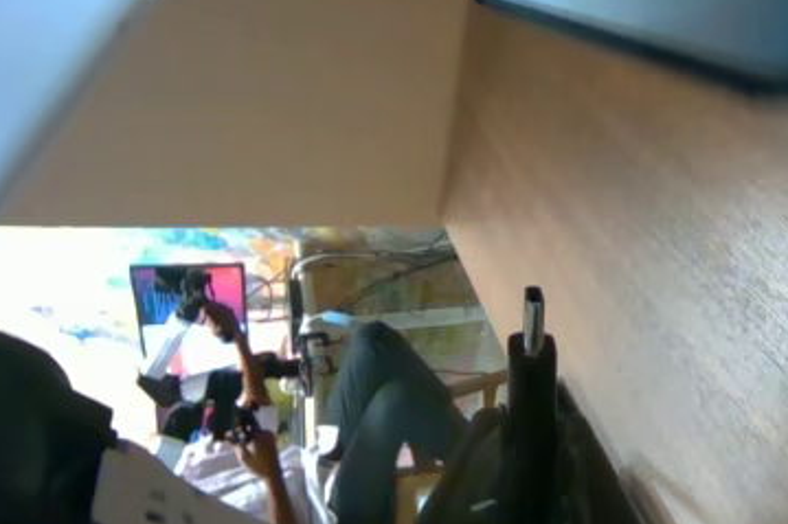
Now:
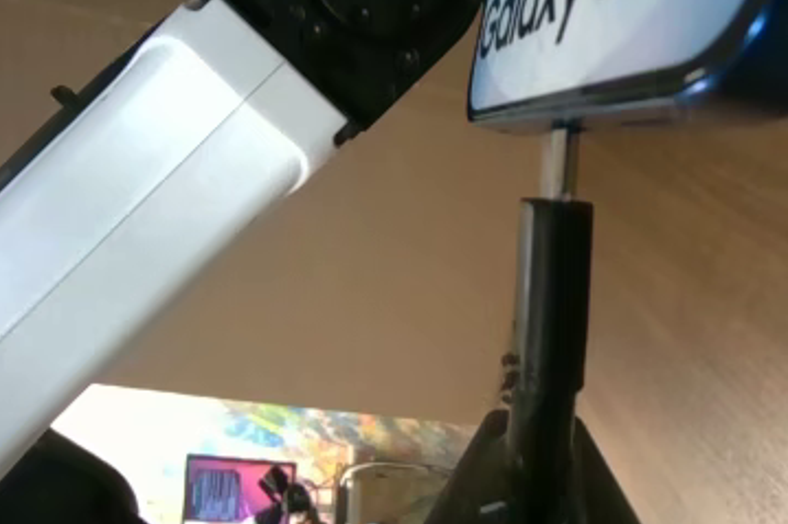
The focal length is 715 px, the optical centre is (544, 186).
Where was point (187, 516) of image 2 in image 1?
[143, 321]
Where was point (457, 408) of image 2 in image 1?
[402, 209]
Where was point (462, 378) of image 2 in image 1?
[403, 181]
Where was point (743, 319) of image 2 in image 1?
[720, 120]
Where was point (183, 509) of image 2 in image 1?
[137, 316]
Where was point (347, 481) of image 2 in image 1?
[298, 273]
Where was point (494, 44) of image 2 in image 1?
moved
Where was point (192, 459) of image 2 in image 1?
[135, 269]
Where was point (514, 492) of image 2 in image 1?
on the gripper
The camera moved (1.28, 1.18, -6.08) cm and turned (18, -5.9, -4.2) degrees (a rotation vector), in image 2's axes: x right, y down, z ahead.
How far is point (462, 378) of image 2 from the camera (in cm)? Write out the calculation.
Match in image 1: (403, 181)
Lens distortion: small
With the camera's turn undone = (403, 181) rotated by (-18, 5.9, 4.2) degrees = (466, 403)
Parallax in y = 403 - 378 = 25 px
Pixels from centre = 403 - 186 = 217 px
Depth = (focal length * move down - pixels from centre * move ahead) / parallax = (715 * 1.18 - 217 * (-6.08)) / 25 = (843.7 - (-1319.36)) / 25 = 2163.06 / 25 = 86.5 cm
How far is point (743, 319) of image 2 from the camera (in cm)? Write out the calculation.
Match in image 1: (720, 120)
Lens distortion: small
With the camera's turn undone = (720, 120) rotated by (-18, 5.9, 4.2) degrees = (802, 366)
Parallax in x = 802 - 743 = 59 px
Pixels from centre = 802 - 544 = 258 px
Depth = (focal length * move right - pixels from centre * move ahead) / parallax = (715 * 1.28 - 258 * (-6.08)) / 59 = (915.2 - (-1568.64)) / 59 = 2483.84 / 59 = 42.1 cm
